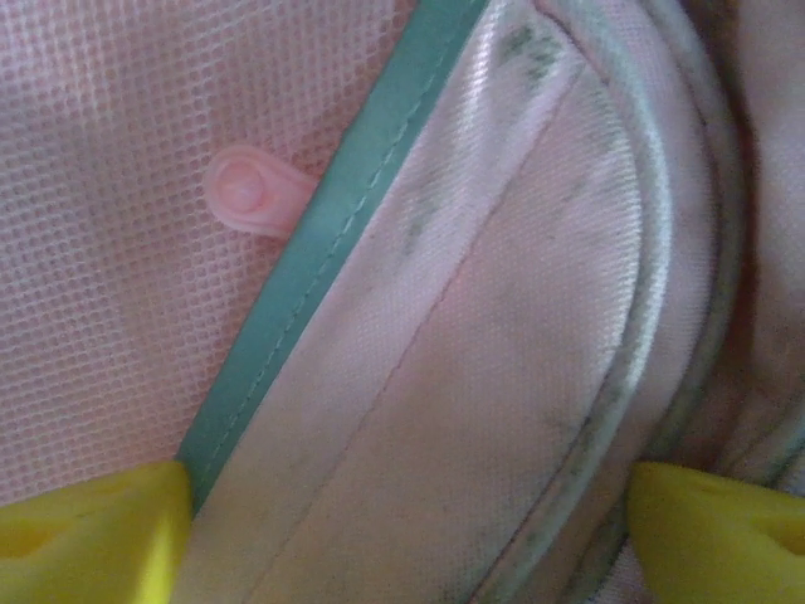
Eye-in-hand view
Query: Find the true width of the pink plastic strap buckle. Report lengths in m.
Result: Approx. 0.018 meters
